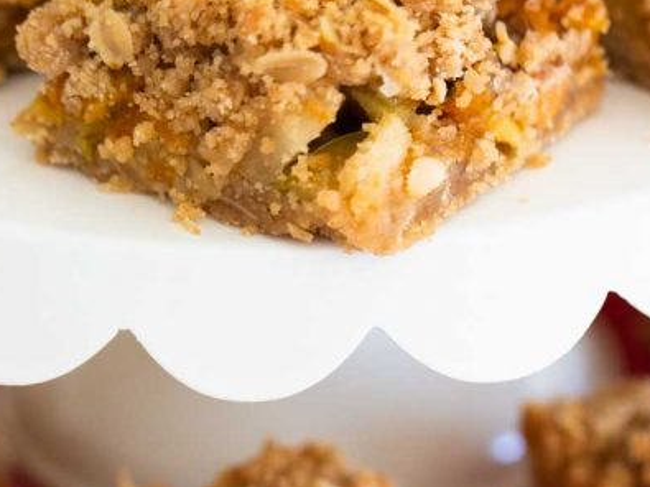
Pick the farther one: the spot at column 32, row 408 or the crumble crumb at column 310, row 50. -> spot at column 32, row 408
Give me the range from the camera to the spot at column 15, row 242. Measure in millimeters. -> 352
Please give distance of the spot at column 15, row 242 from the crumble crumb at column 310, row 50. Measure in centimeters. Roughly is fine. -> 4
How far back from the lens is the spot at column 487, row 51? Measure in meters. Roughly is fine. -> 0.36
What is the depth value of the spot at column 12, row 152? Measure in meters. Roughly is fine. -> 0.37
